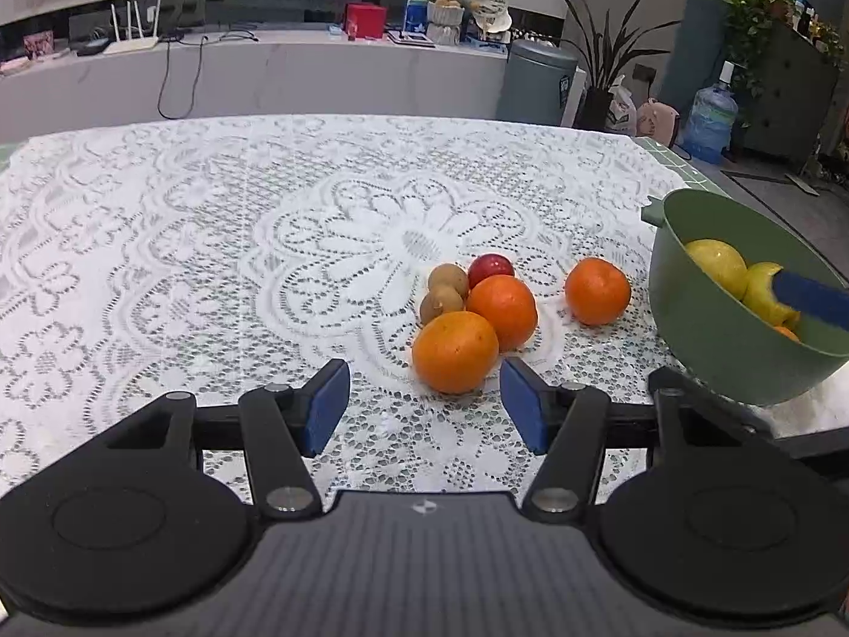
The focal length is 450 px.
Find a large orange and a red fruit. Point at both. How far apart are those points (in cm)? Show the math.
Large orange: at (504, 300), depth ≈ 24.9 cm
Red fruit: at (490, 264), depth ≈ 28.6 cm
Offset in the image plane ≈ 2.0 cm
Depth offset = 28.6 - 24.9 = 3.7 cm
Distance = √(offset in the image plane² + depth offset²) = √(2.0² + 3.7²) = 4.2 cm
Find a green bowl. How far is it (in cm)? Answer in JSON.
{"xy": [749, 363], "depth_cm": 21.4}
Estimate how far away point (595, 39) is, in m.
1.65
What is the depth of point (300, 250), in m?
0.32
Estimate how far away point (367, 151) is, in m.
0.47
